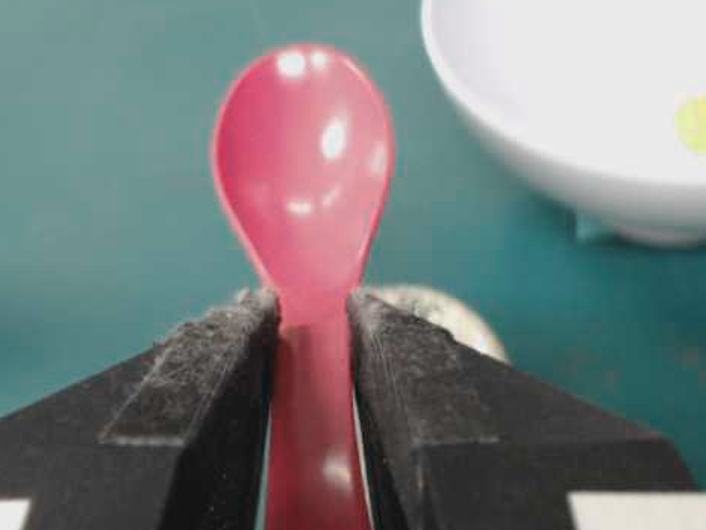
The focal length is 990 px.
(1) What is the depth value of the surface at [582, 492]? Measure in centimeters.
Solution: 8.0 centimeters
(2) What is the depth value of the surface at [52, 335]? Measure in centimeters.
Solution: 32.2 centimeters
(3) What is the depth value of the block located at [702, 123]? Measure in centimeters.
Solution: 32.5 centimeters
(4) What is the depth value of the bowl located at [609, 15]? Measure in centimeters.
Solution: 35.1 centimeters
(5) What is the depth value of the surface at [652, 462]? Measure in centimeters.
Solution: 8.3 centimeters
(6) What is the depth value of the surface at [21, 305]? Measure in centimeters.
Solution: 33.3 centimeters
